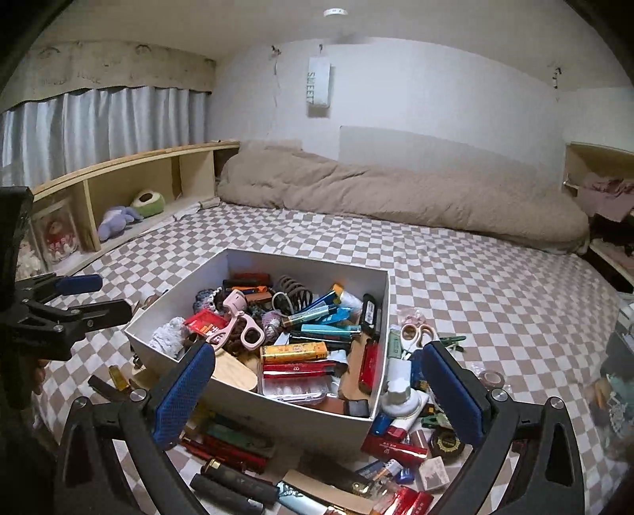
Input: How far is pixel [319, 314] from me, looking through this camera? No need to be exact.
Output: 0.34 meters.
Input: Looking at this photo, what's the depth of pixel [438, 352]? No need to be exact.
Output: 0.09 meters.
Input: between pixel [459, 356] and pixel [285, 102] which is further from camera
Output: Pixel [285, 102].
